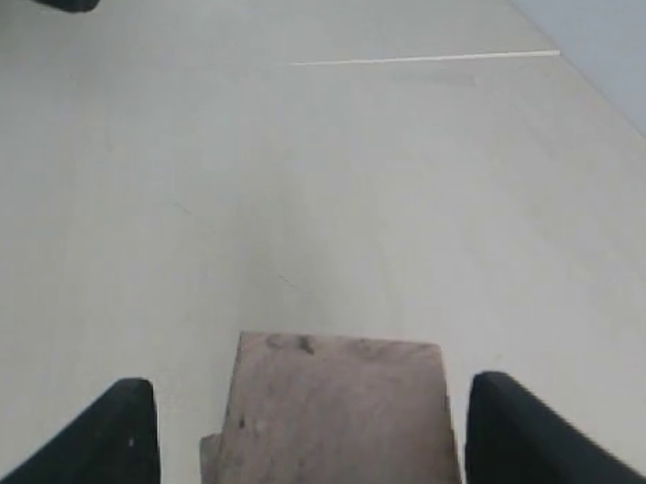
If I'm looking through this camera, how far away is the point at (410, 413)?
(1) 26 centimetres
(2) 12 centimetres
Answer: 2
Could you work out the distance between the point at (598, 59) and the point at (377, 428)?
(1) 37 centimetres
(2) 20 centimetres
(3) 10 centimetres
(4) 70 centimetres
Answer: 4
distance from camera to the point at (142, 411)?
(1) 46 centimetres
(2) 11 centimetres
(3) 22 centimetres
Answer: 2
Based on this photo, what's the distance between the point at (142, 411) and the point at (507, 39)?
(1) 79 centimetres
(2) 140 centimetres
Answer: 1
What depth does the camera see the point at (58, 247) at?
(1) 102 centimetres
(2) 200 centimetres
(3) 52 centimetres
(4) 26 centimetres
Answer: 3
